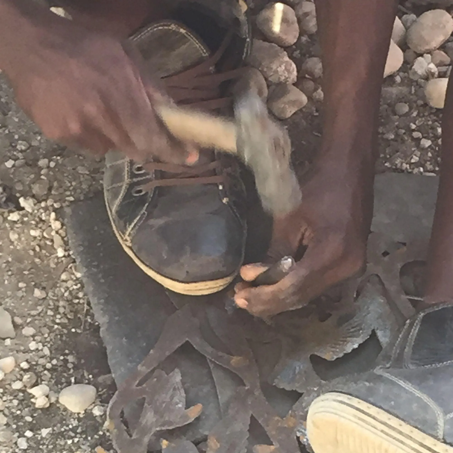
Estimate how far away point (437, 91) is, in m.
1.01
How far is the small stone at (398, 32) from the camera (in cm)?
104.7
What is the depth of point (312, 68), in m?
1.02
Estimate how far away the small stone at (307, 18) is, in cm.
104.4
